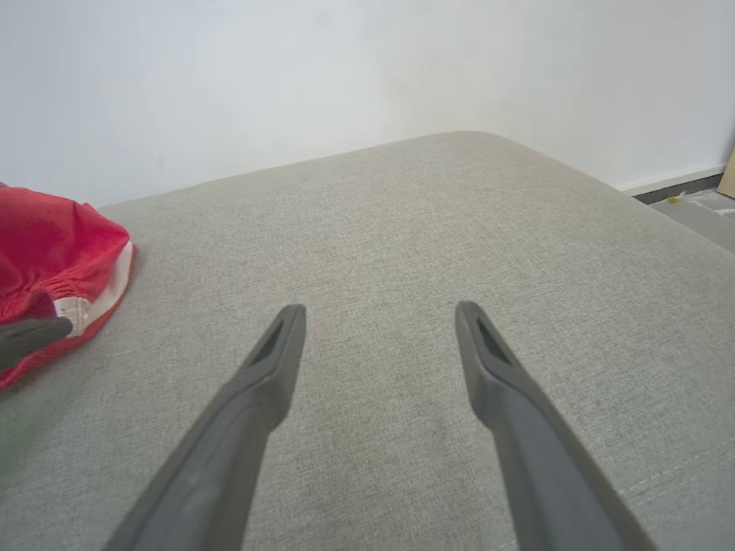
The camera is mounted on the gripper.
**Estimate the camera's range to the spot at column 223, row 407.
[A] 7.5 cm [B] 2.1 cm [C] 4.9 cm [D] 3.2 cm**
A

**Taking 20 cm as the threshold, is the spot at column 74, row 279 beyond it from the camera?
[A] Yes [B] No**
A

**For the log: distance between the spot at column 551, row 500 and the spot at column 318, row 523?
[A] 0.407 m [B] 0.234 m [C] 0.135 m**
C

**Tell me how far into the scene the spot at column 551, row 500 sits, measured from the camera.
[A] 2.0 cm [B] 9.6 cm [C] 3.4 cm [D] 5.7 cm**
D

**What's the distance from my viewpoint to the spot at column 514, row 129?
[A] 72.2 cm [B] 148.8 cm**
A

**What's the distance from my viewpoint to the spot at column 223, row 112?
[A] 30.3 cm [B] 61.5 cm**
B

